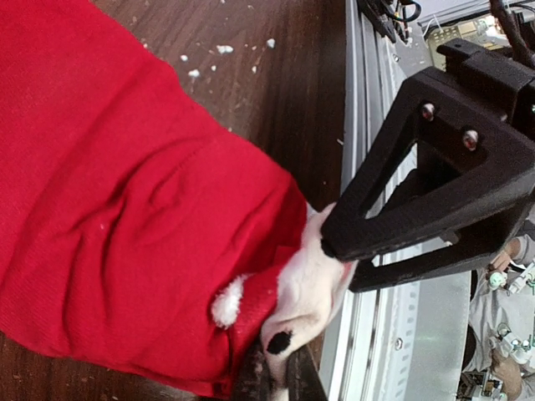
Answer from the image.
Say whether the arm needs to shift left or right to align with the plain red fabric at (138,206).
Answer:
Left.
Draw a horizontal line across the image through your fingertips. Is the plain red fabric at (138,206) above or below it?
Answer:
Above.
